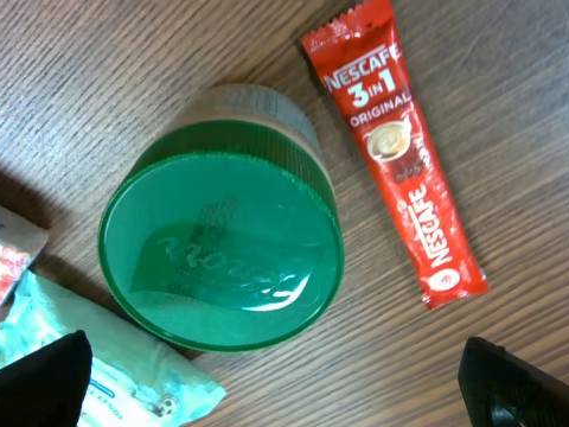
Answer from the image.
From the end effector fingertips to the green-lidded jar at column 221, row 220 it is 35mm.
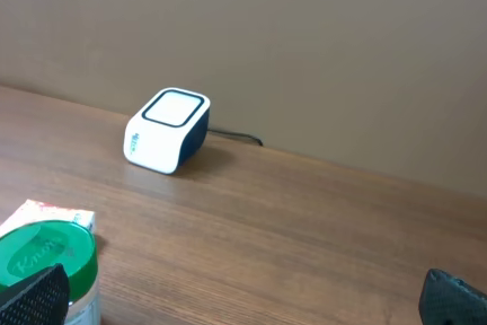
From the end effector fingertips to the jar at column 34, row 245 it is 207mm.
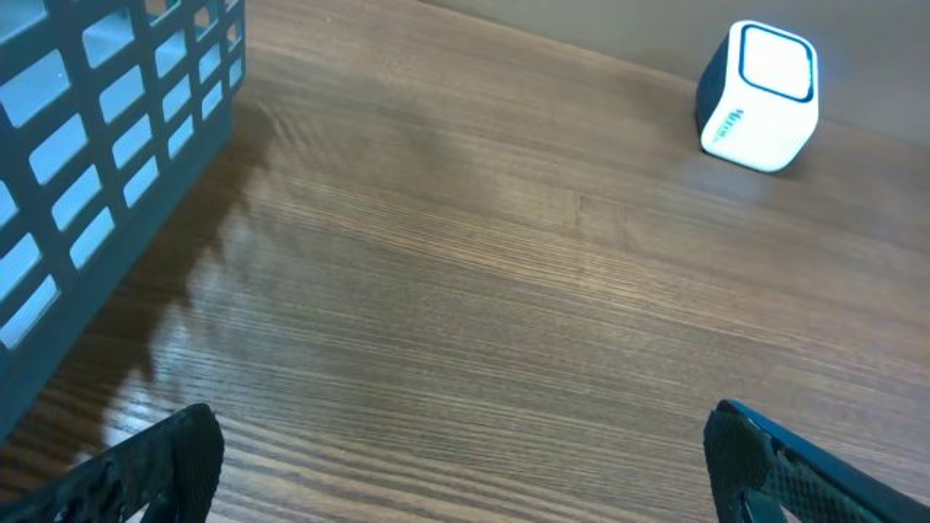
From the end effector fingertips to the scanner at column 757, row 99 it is 449mm.
